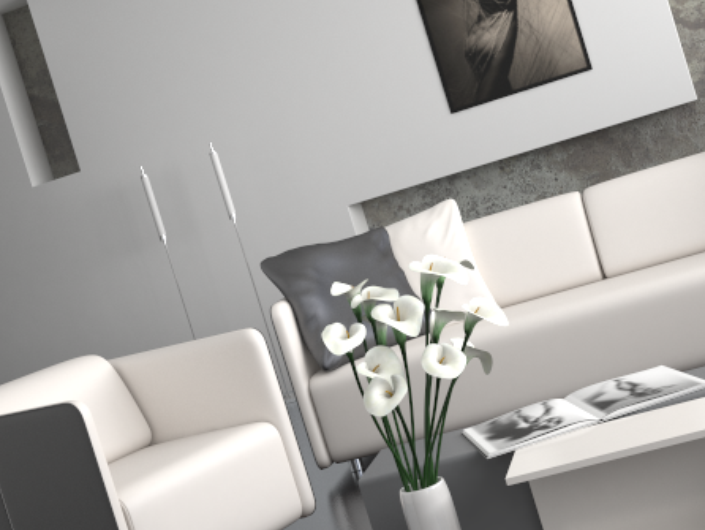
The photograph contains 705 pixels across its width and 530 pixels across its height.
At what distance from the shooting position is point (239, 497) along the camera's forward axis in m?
4.06

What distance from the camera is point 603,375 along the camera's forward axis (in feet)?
15.3

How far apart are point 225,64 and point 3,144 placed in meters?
1.39

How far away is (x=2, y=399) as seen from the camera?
4.30 meters

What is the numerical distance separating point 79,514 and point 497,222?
2201 millimetres

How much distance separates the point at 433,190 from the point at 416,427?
284cm

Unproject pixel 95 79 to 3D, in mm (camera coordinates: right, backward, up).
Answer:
(-1408, -7581, 1015)

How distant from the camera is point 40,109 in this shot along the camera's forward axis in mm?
7984

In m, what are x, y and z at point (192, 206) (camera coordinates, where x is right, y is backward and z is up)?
(-0.87, -7.54, 0.32)

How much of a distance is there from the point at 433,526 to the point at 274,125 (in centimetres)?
454

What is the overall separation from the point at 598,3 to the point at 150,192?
2.51m

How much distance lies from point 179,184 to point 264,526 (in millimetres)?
3695

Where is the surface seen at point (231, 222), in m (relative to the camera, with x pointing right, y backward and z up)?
(-0.65, -7.50, 0.23)

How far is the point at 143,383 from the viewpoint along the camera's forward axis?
15.0 feet

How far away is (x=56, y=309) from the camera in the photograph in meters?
7.82

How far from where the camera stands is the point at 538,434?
316 cm

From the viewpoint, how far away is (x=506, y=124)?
278 inches

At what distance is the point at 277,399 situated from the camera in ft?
14.0
